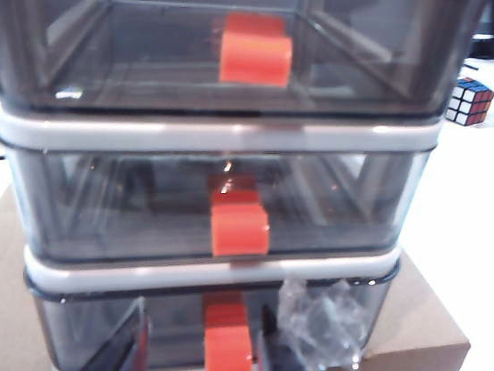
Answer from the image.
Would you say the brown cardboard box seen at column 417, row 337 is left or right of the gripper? right
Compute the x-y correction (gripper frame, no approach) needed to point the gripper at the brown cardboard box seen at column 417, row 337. right: 87 millimetres / down: 80 millimetres
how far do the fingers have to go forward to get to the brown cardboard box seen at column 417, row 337 roughly 57 millimetres
